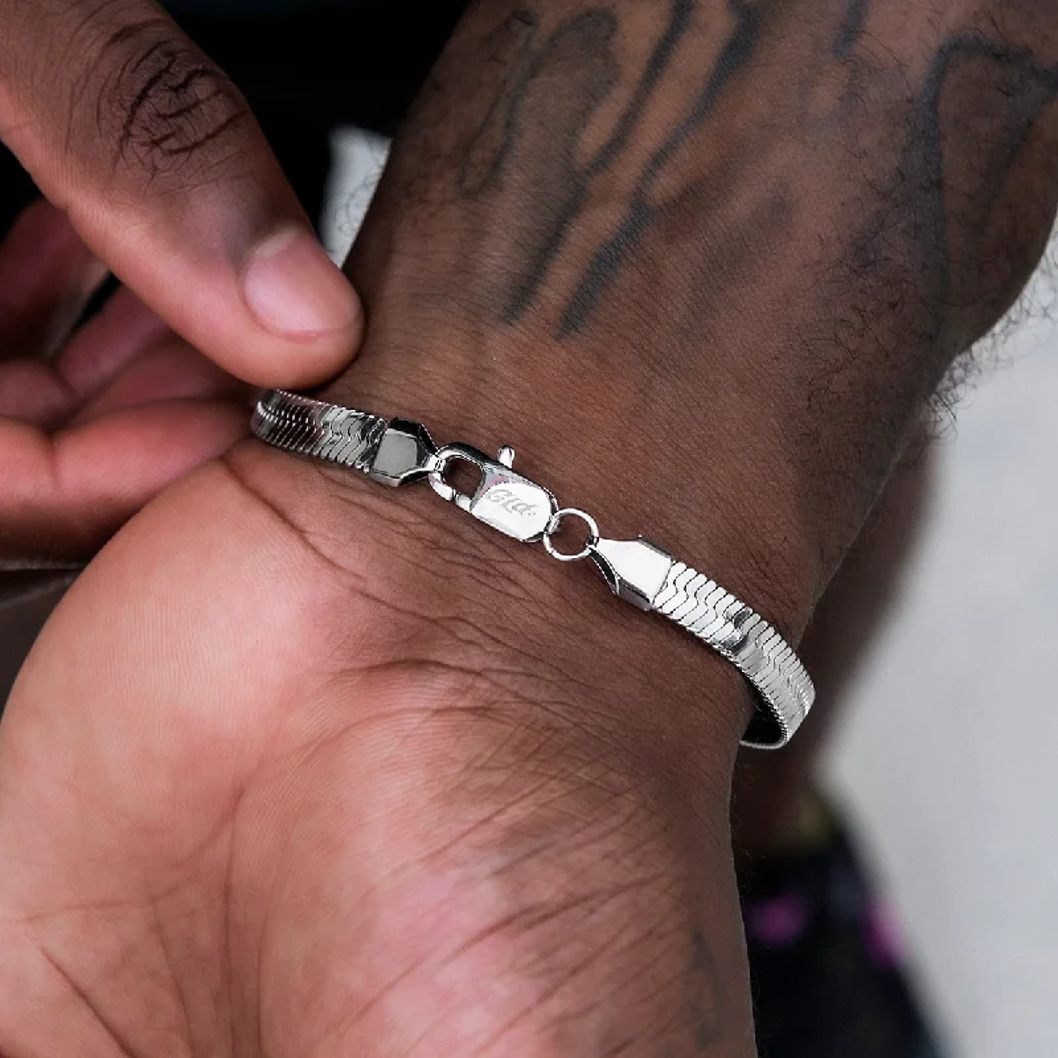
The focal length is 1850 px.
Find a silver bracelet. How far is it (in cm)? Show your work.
Pixel: (542, 525)
Edges: (269, 390), (812, 688)
Apparent size = sqrt((812 - 269)^2 + (688 - 390)^2) = 619 px
Actual size ≈ 6.9 cm
Distance = focal length * actual size / apparent size = 1850 * 6.9 / 619 = 20.6 cm
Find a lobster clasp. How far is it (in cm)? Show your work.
Pixel: (496, 492)
Edges: (435, 456), (548, 523)
Apparent size = sqrt((548 - 435)^2 + (523 - 456)^2) = 131 px
Actual size ≈ 1.4 cm
Distance = focal length * actual size / apparent size = 1850 * 1.4 / 131 = 19.8 cm
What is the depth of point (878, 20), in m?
0.222
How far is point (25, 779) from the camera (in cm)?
21.1
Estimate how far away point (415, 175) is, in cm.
23.3
